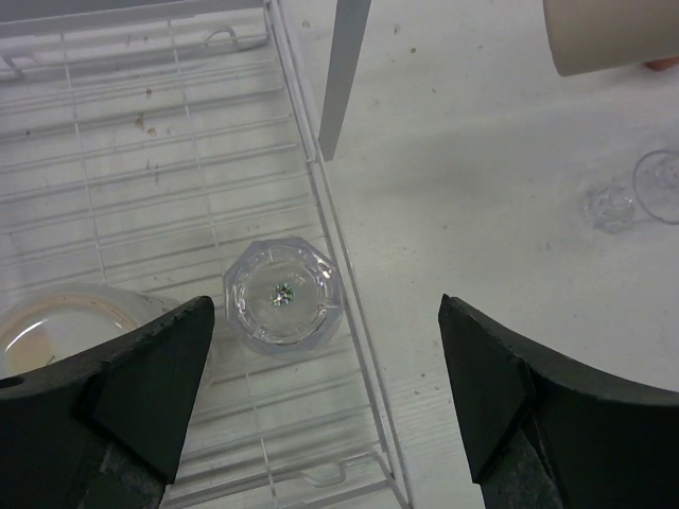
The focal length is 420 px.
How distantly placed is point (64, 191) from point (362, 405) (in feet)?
1.03

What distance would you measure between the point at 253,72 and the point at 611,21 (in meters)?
0.30

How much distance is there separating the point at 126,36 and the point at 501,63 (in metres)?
0.37

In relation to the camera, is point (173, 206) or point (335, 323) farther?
point (173, 206)

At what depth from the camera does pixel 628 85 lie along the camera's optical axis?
1.420ft

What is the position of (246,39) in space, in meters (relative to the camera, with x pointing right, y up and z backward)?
(-0.096, 0.210, -0.395)

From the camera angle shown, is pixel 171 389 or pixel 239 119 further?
pixel 239 119

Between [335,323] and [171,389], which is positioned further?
[335,323]

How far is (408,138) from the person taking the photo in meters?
0.40

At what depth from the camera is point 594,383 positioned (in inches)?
2.88

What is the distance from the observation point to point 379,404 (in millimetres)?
350

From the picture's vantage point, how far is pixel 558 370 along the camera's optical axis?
8.3cm

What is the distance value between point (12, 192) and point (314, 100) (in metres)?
0.28

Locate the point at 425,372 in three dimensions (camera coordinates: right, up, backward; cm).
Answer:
(6.9, -10.0, -35.9)

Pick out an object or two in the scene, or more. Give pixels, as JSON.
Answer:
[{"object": "small clear glass", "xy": [281, 295]}]

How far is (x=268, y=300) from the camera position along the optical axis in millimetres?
228

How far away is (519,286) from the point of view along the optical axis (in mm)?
381

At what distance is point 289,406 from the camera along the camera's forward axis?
1.122ft
